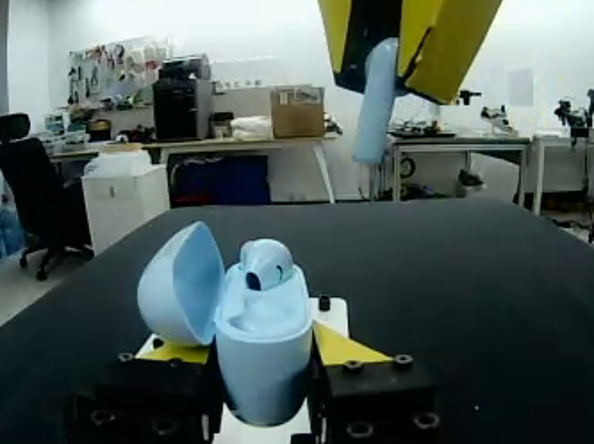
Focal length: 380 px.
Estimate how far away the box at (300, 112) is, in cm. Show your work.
Physical size ≈ 34.4 cm
Edges: (272, 112), (323, 112)
Apparent size = 323 - 272 = 51 px
Depth = focal length * physical size / apparent size = 380 * 34.4 / 51 = 256.3 cm
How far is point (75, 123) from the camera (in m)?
3.302
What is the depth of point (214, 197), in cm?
293.6
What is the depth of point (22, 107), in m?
3.005
